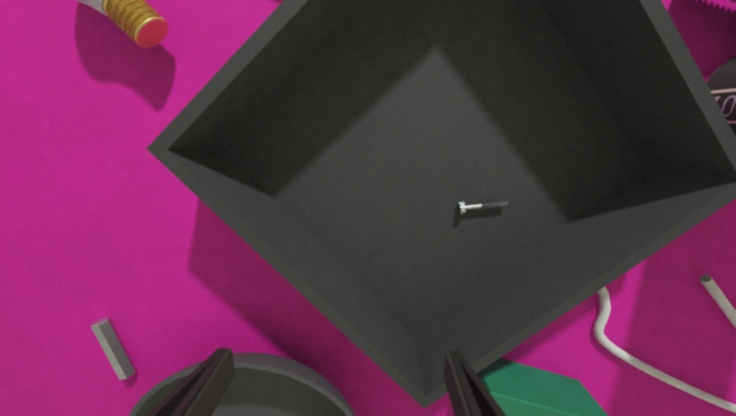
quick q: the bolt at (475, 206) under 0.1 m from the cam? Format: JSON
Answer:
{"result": false}
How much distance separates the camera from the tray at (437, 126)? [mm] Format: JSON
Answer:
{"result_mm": 159}
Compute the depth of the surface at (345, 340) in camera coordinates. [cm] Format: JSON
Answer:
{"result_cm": 19.7}
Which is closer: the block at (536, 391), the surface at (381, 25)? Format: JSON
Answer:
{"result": "surface at (381, 25)"}
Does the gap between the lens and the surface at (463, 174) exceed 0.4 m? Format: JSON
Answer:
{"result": false}
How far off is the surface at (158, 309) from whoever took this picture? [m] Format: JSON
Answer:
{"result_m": 0.190}
